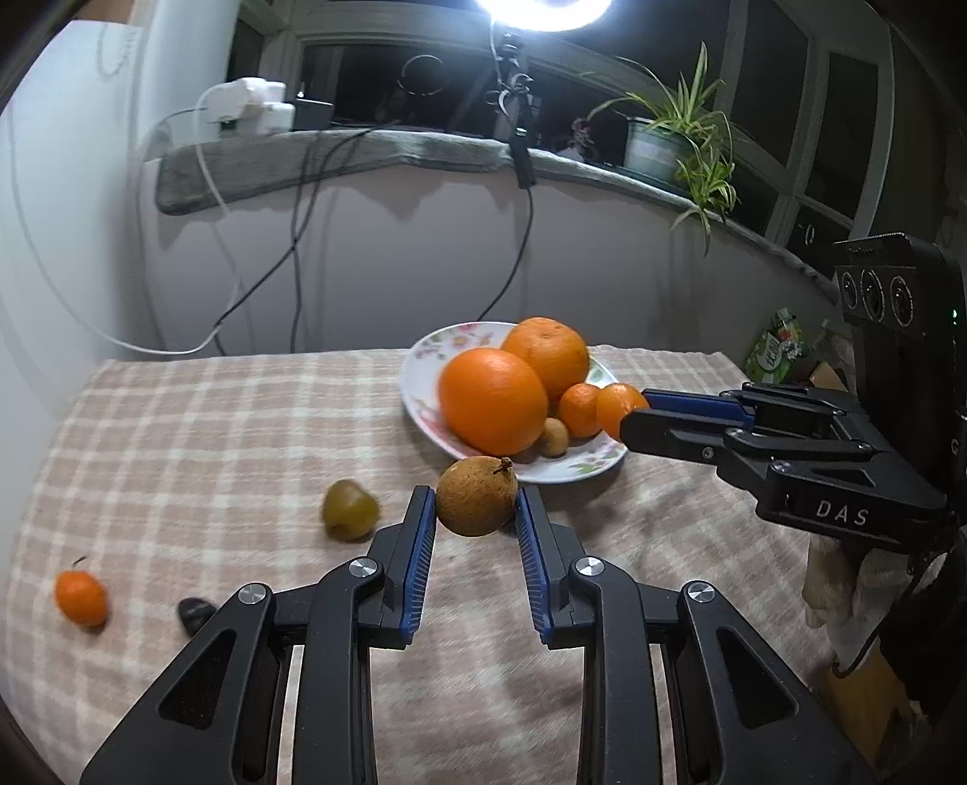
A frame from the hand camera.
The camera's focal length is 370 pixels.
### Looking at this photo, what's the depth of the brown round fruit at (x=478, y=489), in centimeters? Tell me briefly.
The depth of the brown round fruit at (x=478, y=489) is 11.2 centimeters.

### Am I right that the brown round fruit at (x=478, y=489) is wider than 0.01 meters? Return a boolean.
True

